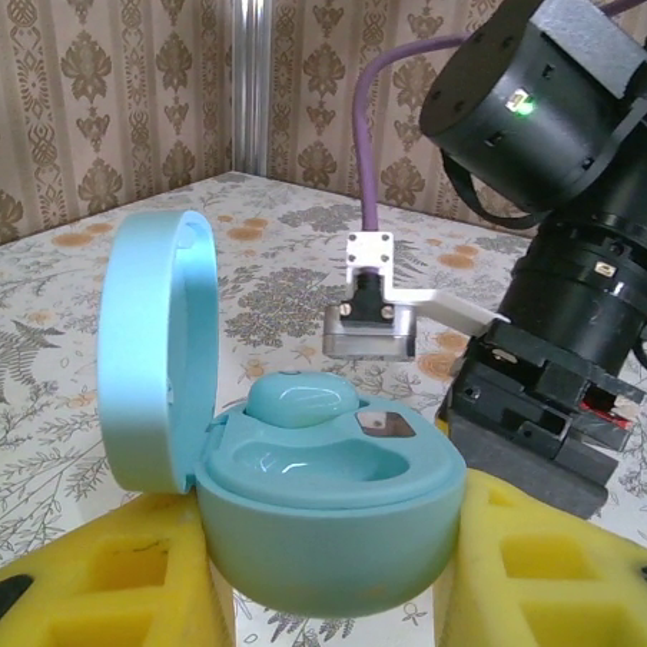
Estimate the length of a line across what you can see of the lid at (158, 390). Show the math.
True size ≈ 3.8 cm
Edge pixels: (158, 212), (158, 491)
Size in pixels = 491 − 212 = 279 px
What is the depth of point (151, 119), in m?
0.717
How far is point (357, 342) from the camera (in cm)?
23.7
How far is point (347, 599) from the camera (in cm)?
6.9
